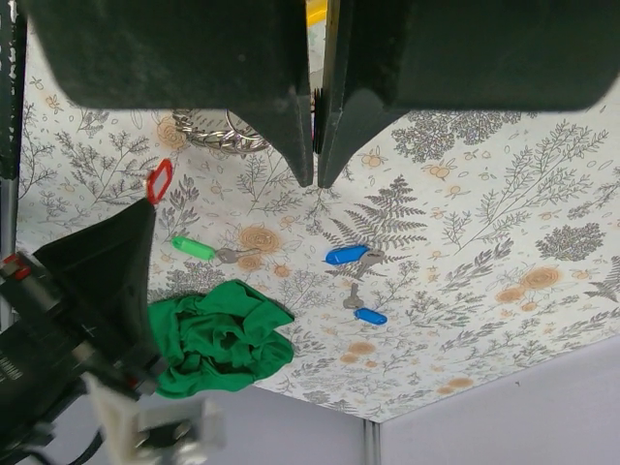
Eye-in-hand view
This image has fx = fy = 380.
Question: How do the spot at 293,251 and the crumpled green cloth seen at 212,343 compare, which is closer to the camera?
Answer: Closer: the spot at 293,251

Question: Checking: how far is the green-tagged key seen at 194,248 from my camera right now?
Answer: Somewhere near 41.3 cm.

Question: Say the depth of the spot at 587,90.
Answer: It's about 3.3 cm away.

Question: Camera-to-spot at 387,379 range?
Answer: The depth is 63.2 cm.

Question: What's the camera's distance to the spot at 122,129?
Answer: Somewhere near 31.3 cm.

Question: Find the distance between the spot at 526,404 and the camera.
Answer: The spot at 526,404 sits about 57.5 cm away.

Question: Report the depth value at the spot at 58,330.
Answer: Looks like 19.3 cm.

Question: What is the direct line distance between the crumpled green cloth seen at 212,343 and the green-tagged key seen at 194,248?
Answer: It comes to 14.9 cm.

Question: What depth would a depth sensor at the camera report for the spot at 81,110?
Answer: Its depth is about 30.3 cm.

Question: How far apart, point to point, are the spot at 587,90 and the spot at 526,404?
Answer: I'd say 68.8 cm.

